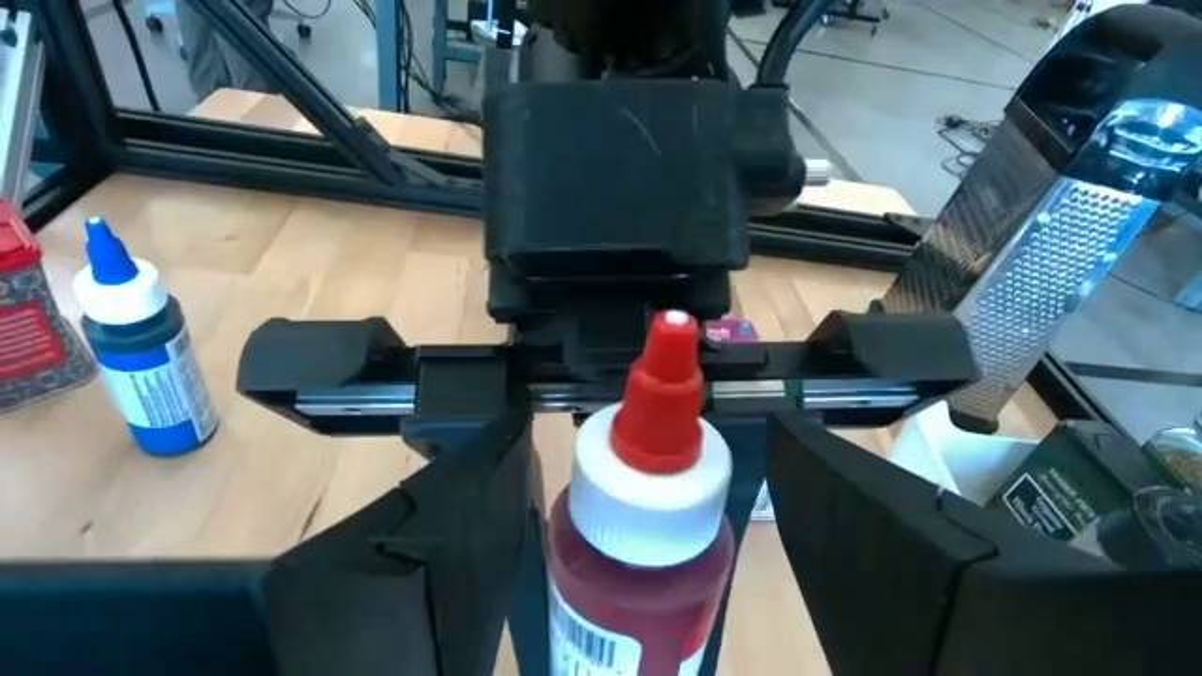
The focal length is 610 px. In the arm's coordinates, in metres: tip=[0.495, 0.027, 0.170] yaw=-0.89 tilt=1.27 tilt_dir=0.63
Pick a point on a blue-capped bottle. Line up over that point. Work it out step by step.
Blue-capped bottle: pixel (136, 331)
Going straight down, the gripper lands at: (657, 438)
Offset right in the picture ≈ -0.186 m
Offset up in the picture ≈ 0.121 m
Picture right, in the arm's axes = (cos(yaw), sin(yaw)) = (cos(-0.89), sin(-0.89)) = (0.629, -0.777)
Picture up, in the arm's axes = (-sin(yaw), cos(yaw)) = (0.777, 0.629)
Move = offset right × picture right + offset up × picture up = -0.186 × (0.629, -0.777) + 0.121 × (0.777, 0.629) = (-0.023, 0.221) m
Target = tip + move = (0.495, 0.027) + (-0.023, 0.221) = (0.472, 0.248) m
Distance to move = √((-0.023)² + 0.221²) = 0.222 m
Lined up already (within 0.02 m)? 0.222 ≥ 0.02, so no
